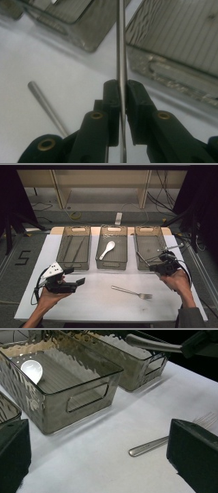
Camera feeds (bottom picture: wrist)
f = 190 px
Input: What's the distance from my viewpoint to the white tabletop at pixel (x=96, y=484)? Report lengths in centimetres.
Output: 23.1 cm
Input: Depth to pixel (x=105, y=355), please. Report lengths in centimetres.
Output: 40.8 cm
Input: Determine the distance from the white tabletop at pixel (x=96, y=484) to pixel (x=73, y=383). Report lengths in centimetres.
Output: 22.6 cm
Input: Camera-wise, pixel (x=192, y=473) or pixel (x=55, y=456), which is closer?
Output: pixel (x=192, y=473)
